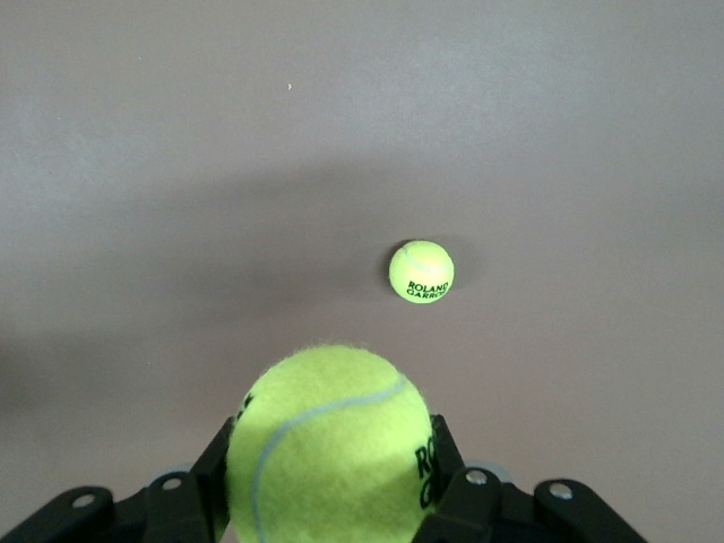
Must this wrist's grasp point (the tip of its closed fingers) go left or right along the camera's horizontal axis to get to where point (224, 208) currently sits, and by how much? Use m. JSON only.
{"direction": "left", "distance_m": 0.144}

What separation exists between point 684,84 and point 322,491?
52.7cm

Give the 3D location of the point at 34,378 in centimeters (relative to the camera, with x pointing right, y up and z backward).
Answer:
(-42.1, -13.4, -55.3)

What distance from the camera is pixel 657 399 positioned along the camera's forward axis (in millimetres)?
547

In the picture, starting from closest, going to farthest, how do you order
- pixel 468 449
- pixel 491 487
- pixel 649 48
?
pixel 491 487, pixel 649 48, pixel 468 449

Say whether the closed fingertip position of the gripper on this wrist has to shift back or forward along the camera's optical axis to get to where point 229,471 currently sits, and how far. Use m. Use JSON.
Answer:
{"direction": "back", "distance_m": 0.038}

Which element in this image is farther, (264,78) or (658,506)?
(658,506)

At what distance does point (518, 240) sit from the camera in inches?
19.21

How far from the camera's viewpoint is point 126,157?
46.9 centimetres

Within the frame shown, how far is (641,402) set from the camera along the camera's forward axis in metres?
0.549

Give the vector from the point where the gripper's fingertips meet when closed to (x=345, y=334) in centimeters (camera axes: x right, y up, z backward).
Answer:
(-1.2, -1.3, -36.2)

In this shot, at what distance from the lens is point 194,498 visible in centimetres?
10.5

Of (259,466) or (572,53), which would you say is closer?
(259,466)

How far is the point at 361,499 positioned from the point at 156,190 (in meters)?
0.455

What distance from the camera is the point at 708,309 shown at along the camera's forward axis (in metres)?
0.509

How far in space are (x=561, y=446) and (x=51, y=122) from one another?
714mm

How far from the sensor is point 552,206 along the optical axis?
0.476 metres

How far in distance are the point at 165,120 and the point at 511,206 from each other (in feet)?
1.248

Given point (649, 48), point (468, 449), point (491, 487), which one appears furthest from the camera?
point (468, 449)

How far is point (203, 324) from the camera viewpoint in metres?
0.525

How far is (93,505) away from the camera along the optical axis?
0.330 feet

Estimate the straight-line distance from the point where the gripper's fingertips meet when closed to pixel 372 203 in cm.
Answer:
34.3

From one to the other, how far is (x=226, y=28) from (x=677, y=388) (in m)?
0.663

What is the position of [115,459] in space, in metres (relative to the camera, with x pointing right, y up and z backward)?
(-0.338, -0.254, -0.589)

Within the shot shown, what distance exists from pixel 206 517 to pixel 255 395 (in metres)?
0.037

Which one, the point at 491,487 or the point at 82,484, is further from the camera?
the point at 82,484

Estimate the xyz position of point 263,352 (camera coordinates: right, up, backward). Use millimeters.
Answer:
(-124, -97, -535)
